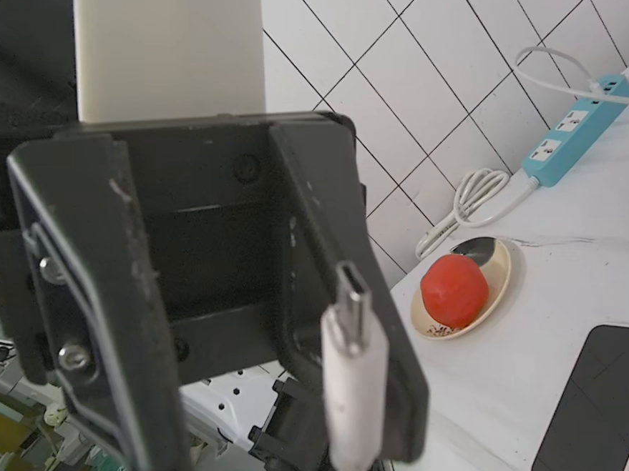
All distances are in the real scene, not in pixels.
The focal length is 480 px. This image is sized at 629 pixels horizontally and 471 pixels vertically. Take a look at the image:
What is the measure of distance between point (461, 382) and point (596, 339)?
0.152 m

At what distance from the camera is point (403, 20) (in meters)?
0.671

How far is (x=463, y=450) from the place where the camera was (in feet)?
1.493

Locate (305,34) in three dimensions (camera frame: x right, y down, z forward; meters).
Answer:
(-0.009, -0.253, 0.667)

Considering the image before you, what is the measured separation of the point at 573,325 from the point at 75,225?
47.4 centimetres

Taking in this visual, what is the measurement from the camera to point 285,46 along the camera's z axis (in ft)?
2.199

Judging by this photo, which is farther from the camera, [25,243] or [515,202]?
[515,202]

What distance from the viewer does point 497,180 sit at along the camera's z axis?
714mm

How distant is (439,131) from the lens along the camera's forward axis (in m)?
0.730

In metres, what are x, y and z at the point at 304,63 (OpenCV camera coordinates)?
(-0.011, -0.221, 0.680)

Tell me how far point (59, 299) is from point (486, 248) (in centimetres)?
58.5

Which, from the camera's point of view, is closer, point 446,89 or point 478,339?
point 478,339

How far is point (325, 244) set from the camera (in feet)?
0.322

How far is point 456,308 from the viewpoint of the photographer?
21.58 inches

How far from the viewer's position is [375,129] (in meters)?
0.721

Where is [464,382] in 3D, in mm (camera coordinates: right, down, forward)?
(166, 152, 513)

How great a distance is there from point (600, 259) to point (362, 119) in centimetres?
37.6

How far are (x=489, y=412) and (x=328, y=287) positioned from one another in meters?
0.438

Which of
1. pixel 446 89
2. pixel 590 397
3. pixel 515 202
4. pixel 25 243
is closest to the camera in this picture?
pixel 25 243

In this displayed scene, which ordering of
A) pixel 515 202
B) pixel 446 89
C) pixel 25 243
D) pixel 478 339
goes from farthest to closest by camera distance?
pixel 446 89, pixel 515 202, pixel 478 339, pixel 25 243

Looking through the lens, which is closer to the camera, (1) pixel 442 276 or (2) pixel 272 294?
(2) pixel 272 294

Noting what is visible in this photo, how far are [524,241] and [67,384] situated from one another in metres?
0.576

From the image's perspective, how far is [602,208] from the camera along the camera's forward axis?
0.523m
